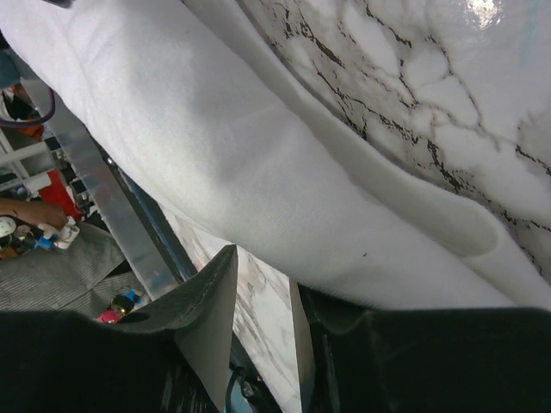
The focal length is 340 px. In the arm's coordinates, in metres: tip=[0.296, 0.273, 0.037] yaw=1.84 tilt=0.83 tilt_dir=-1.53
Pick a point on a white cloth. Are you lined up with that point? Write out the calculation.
White cloth: at (289, 187)
Where the gripper would land if lowered vertically: (306, 223)
Gap right in the picture ~ 0.027 m, after correcting for the viewing angle (in raw pixels, the point is left of the landing spot)
Gap up in the picture ~ 0.056 m
Picture right, in the arm's axes = (cos(yaw), sin(yaw)) = (cos(1.84), sin(1.84)) = (-0.266, 0.964)
Picture up, in the arm's axes = (-sin(yaw), cos(yaw)) = (-0.964, -0.266)
Move = gap right * picture right + gap up * picture up = 0.027 * (-0.266, 0.964) + 0.056 * (-0.964, -0.266) = (-0.061, 0.011) m
New position = tip + move = (0.296, 0.273) + (-0.061, 0.011) = (0.235, 0.284) m
Length of the move = sqrt((-0.061)**2 + 0.011**2) = 0.062 m
Lined up (within 0.02 m)? 0.062 >= 0.02, so no
